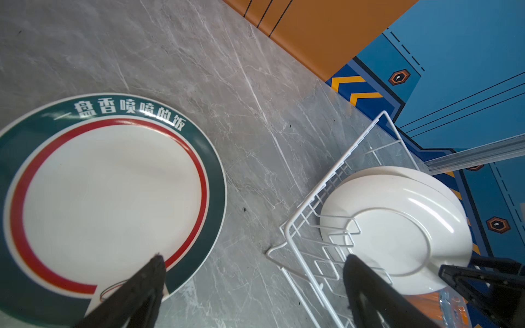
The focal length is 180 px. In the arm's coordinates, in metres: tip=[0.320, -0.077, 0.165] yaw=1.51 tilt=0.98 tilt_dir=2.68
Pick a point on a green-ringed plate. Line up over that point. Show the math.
Green-ringed plate: at (113, 193)
Spot straight below the gripper: (193, 256)
Offset right in the image ≈ -0.082 m
Offset up in the image ≈ 0.055 m
Image right, in the arm's axes = (cos(yaw), sin(yaw)) = (cos(1.51), sin(1.51)) = (0.061, 0.998)
Image up, in the arm's axes = (-sin(yaw), cos(yaw)) = (-0.998, 0.061)
Move = offset right × image right + offset up × image up = -0.082 × (0.061, 0.998) + 0.055 × (-0.998, 0.061) = (-0.060, -0.078) m
New position = tip + move = (0.320, -0.077) + (-0.060, -0.078) = (0.260, -0.155) m
Length of the move = √((-0.060)² + (-0.078)²) = 0.098 m
Lined up already (within 0.02 m)? 0.098 ≥ 0.02, so no
